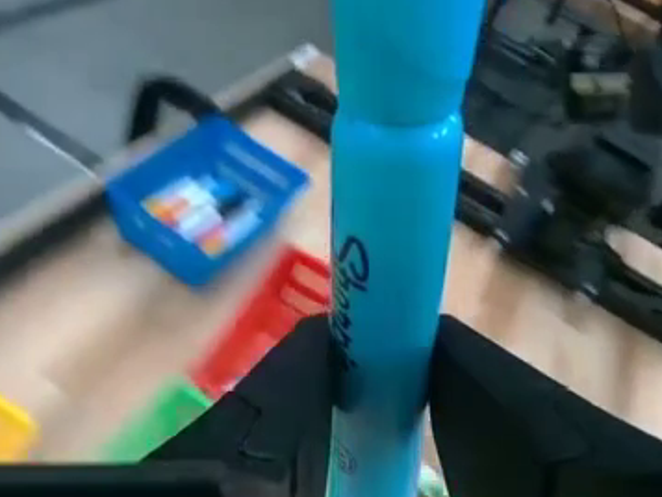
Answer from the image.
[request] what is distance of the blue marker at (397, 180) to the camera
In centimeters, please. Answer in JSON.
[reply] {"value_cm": 7.5}
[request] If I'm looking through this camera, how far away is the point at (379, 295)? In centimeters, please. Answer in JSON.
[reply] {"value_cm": 8.5}
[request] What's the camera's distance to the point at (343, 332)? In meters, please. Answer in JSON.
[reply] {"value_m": 0.091}
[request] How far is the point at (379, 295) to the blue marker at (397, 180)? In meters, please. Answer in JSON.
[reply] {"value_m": 0.018}
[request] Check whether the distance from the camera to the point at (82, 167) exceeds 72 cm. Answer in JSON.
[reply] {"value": true}
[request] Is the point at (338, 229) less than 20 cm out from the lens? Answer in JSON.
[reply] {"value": true}
